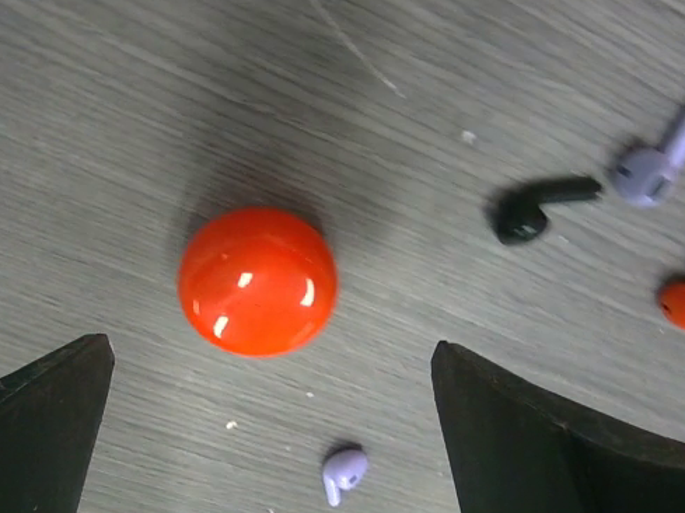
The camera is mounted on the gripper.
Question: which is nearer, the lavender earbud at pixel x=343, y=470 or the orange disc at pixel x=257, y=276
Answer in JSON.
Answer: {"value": "orange disc"}

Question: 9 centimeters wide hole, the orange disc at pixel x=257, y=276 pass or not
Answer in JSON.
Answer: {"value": true}

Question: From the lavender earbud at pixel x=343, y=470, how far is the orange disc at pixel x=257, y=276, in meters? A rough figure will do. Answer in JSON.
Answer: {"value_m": 0.10}

